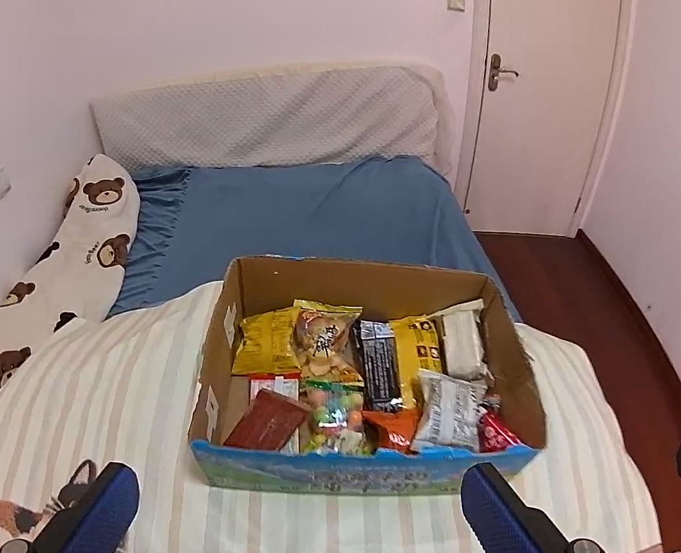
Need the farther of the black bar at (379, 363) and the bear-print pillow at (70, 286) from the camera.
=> bear-print pillow
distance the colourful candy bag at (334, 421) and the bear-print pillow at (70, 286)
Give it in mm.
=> 967
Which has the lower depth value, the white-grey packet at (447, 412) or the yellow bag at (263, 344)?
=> white-grey packet
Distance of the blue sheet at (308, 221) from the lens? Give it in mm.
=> 1298
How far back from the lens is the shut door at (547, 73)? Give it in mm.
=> 1607
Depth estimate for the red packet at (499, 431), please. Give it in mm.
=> 340
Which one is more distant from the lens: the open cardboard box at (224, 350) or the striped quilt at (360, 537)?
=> open cardboard box
